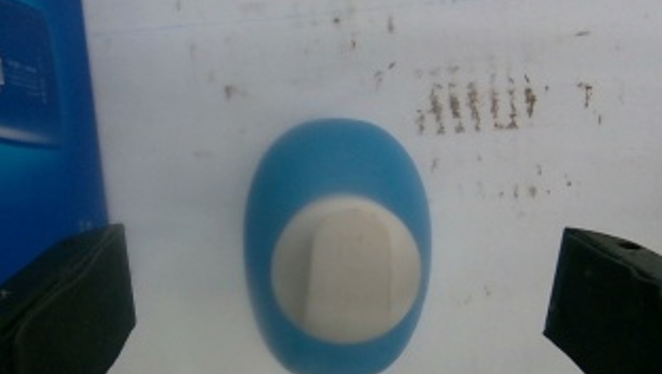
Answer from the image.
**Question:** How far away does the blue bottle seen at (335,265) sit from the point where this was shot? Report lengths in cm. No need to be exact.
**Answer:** Roughly 9 cm

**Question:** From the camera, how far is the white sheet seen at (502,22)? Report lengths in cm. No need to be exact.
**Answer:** Roughly 28 cm

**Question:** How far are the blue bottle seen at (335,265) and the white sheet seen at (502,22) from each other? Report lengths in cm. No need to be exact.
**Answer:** Roughly 24 cm

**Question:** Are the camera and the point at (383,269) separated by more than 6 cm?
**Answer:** Yes

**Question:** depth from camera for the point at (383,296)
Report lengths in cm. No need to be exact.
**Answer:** Roughly 10 cm

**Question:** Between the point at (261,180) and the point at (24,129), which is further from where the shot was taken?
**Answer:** The point at (261,180)

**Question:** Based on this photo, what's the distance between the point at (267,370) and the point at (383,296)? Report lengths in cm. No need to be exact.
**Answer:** Roughly 23 cm

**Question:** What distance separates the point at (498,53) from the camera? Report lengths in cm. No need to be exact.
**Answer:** Roughly 28 cm

